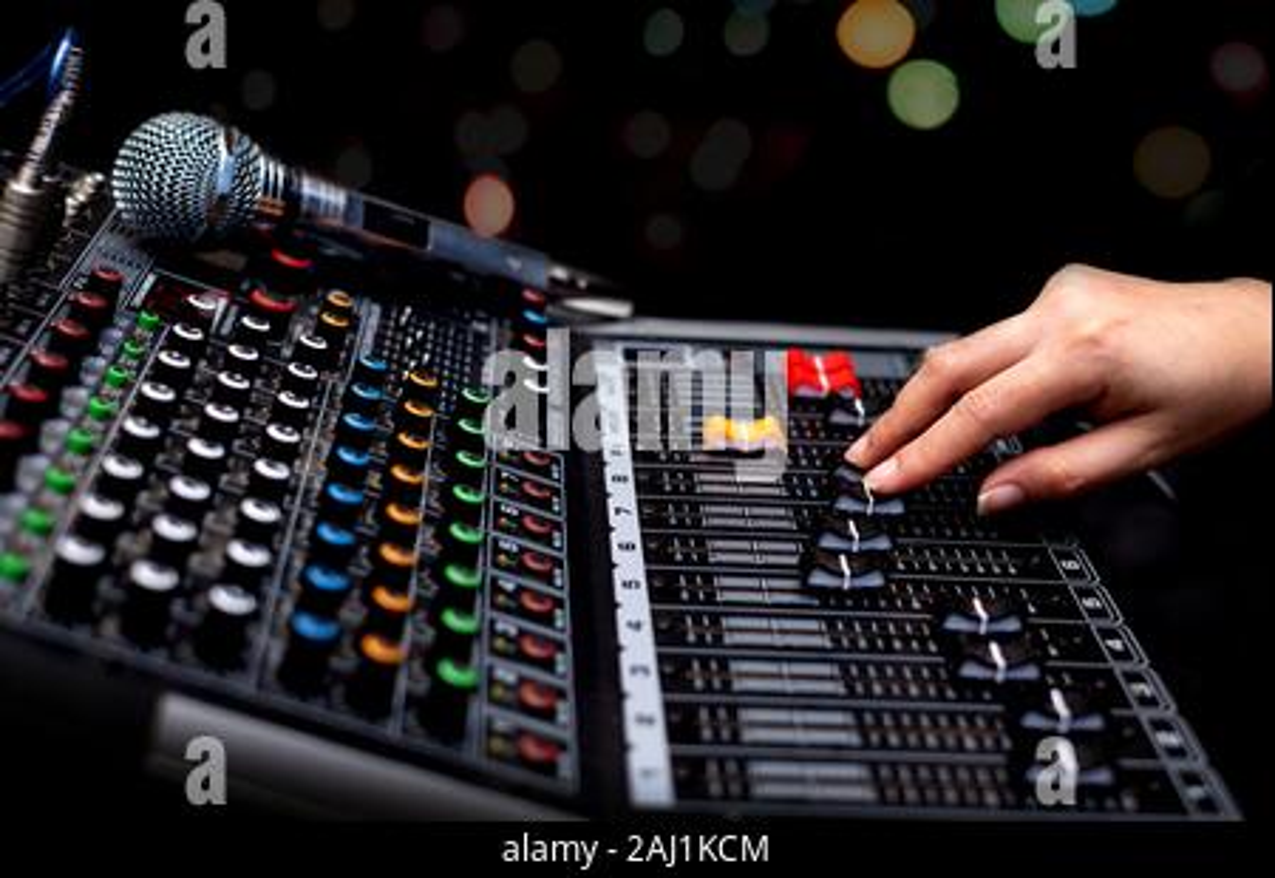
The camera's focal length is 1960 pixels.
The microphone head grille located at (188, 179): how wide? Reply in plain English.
1.9 in or so.
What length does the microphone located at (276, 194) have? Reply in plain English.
6.6 in, roughly.
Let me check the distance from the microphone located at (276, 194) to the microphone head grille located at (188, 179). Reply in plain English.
They're about 1.6 in apart.
